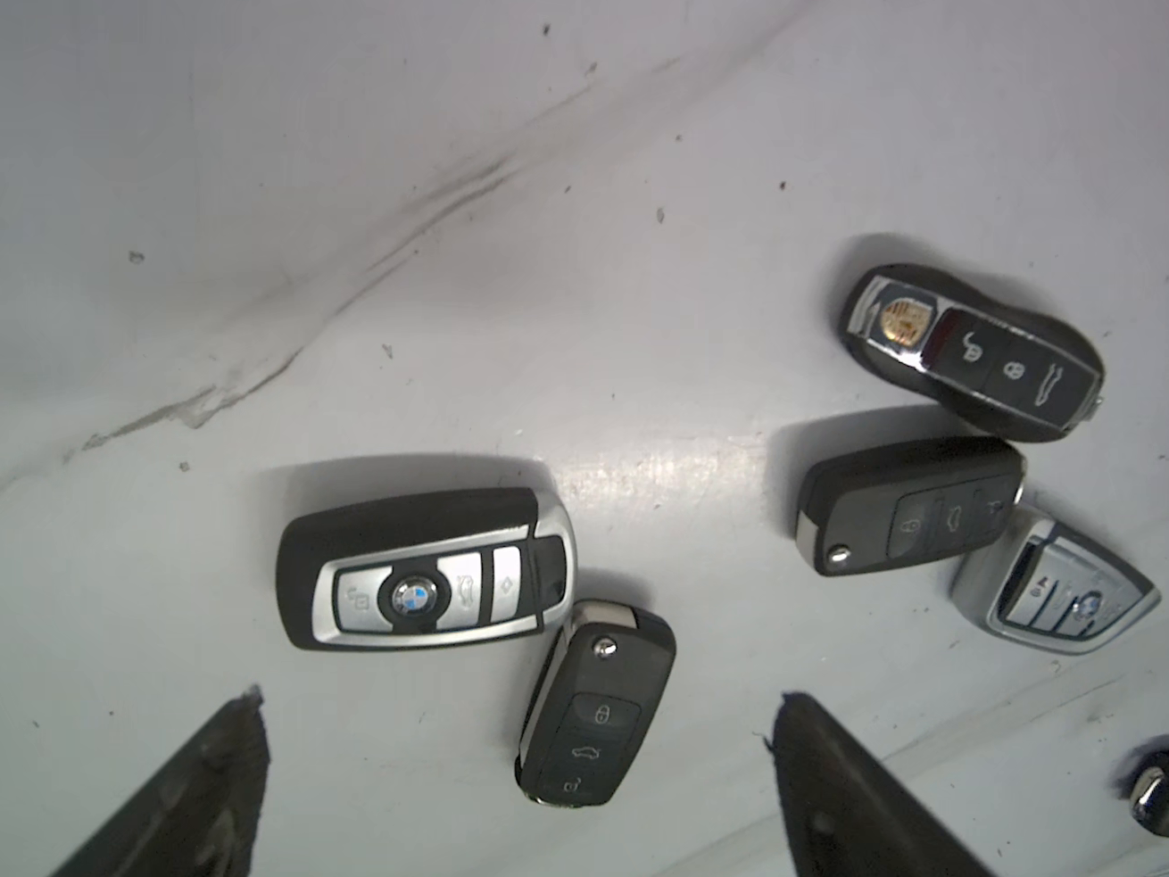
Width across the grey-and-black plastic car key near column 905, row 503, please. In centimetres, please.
approx. 3.4 cm
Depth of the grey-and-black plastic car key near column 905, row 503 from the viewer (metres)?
approx. 0.165 m
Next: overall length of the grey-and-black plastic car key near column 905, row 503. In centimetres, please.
approx. 6.6 cm
